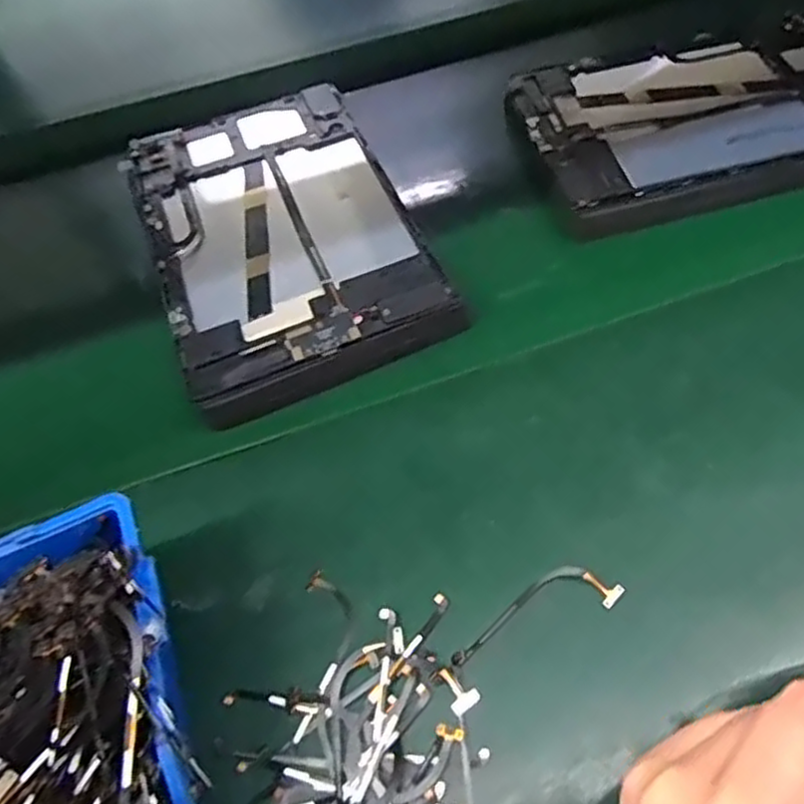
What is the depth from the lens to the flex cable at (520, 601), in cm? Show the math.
Edge pixels: (452, 655), (625, 588)
Physical size parallel to the image plane ≈ 8.2 cm
Size in pixels = √((625 - 452)² + (655 - 588)²) = 186 px
Focal length ≈ 710 px
Distance from the camera = focal length × physical size / size in pixels = 710 × 8.2 / 186 = 31.3 cm
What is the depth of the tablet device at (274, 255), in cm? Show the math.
Edge pixels: (247, 108), (339, 385)
Physical size parallel to the image plane ≈ 18.3 cm
Size in pixels = √((339 - 247)² + (385 - 108)²) = 292 px
Distance from the camera = focal length × physical size / size in pixels = 710 × 18.3 / 292 = 44.5 cm
